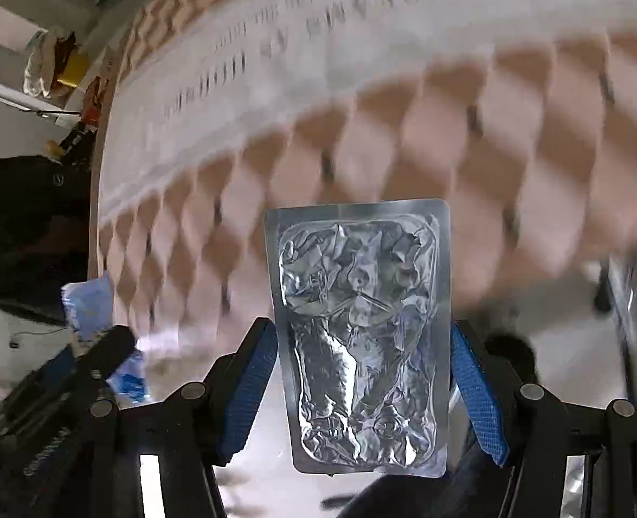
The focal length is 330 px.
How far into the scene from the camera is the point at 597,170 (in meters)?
0.176

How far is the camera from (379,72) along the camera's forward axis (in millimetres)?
254

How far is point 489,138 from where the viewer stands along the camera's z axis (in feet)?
0.699

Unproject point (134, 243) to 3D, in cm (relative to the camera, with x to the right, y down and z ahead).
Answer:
(-23.9, -1.6, 38.6)

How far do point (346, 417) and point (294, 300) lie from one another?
0.049 metres

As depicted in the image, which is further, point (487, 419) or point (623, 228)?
point (623, 228)

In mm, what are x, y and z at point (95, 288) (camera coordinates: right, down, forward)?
(-325, 47, 407)

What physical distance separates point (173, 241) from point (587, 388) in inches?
42.66

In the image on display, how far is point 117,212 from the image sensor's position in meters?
0.416

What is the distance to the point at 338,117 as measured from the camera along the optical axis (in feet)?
0.878

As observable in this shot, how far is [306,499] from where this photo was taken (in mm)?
1088

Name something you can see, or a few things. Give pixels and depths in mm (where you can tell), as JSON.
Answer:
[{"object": "blue packet", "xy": [93, 305]}, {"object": "flat silver foil blister pack", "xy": [364, 332], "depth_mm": 113}]

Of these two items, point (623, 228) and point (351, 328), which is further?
point (623, 228)

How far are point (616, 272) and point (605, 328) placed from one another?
50.2 centimetres

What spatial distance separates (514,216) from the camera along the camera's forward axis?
204 mm

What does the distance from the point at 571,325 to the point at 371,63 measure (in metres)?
0.906

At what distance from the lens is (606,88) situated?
0.168m

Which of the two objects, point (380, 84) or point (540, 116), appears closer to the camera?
point (540, 116)
